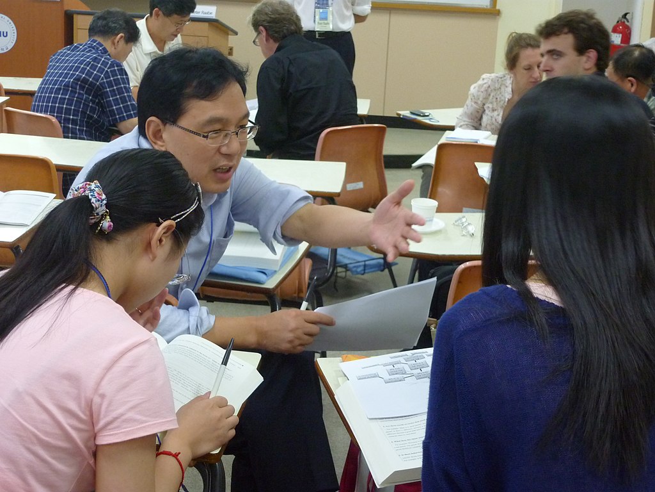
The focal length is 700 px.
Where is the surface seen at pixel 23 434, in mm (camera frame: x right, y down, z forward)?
(-434, 269, 996)

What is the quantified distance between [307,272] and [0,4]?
16.8ft

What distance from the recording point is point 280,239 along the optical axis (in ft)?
6.88

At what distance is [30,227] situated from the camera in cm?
233

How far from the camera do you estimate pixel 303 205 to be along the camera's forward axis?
6.73 ft

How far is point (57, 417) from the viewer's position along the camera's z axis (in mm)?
992

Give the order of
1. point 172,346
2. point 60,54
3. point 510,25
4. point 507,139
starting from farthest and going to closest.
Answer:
point 510,25 > point 60,54 > point 172,346 > point 507,139

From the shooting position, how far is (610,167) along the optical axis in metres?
0.85

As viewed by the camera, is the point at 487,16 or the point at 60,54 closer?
the point at 60,54

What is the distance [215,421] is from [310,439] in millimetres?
490

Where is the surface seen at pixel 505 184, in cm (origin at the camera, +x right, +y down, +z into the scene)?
(23, -8, 92)

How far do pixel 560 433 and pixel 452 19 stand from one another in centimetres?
748

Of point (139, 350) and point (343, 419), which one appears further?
point (343, 419)

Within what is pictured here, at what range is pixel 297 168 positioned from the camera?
3105 millimetres

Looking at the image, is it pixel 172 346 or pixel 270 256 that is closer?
pixel 172 346

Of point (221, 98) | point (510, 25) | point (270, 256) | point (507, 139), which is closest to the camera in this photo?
point (507, 139)

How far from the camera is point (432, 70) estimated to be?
7.91 meters

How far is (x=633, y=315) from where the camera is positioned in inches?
33.1

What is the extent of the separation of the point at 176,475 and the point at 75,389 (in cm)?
25

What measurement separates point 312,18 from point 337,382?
414 centimetres

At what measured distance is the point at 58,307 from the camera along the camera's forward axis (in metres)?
1.03

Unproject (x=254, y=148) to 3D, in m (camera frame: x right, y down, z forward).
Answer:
(-0.72, -0.96, 6.89)

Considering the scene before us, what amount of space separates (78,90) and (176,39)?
2244mm
